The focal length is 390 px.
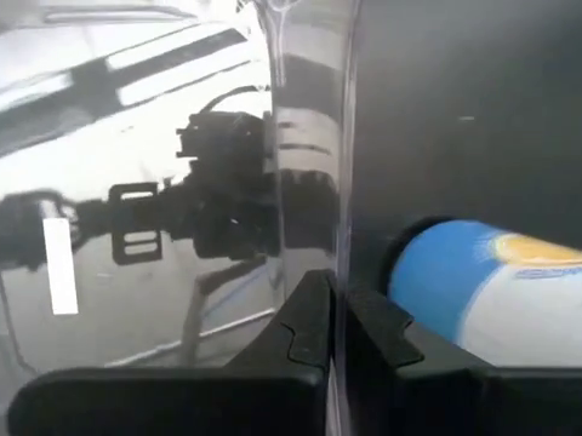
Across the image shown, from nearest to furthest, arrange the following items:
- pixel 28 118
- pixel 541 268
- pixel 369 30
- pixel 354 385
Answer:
1. pixel 354 385
2. pixel 541 268
3. pixel 28 118
4. pixel 369 30

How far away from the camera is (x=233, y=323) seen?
0.18 m

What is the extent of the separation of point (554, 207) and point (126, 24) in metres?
0.22

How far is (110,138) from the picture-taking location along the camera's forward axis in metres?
0.15

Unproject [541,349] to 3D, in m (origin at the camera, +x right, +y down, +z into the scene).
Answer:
(0.067, 0.035, 0.104)

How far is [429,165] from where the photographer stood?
0.604 feet

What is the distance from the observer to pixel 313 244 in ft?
0.59

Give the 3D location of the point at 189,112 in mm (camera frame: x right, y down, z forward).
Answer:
(-40, -42, 157)

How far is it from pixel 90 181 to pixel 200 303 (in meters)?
0.07

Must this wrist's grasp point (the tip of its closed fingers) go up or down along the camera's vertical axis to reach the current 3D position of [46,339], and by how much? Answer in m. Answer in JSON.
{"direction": "down", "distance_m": 0.030}

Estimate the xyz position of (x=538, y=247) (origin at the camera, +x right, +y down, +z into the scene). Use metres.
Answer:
(0.088, 0.011, 0.137)

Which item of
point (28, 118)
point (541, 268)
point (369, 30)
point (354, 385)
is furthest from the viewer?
point (369, 30)

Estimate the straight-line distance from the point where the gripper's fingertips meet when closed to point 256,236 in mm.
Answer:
70

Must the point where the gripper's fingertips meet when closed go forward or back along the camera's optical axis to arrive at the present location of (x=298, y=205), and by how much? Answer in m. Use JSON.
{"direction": "forward", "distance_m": 0.066}

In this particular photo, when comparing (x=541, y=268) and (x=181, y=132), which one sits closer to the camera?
(x=541, y=268)

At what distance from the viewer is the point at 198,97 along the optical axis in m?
0.16

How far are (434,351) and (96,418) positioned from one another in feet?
0.16

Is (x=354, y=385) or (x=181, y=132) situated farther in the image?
(x=181, y=132)

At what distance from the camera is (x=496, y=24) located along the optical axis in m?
0.18

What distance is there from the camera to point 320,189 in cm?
17.6

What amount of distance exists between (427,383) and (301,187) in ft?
0.43

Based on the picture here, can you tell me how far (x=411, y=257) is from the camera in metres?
0.17

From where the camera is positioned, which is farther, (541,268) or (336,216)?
(336,216)

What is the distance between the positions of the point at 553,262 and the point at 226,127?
127mm

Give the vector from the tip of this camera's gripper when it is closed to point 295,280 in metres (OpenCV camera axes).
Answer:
(-0.009, 0.009, 0.072)

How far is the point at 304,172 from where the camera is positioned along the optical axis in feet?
0.57

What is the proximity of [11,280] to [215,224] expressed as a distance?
0.267 ft
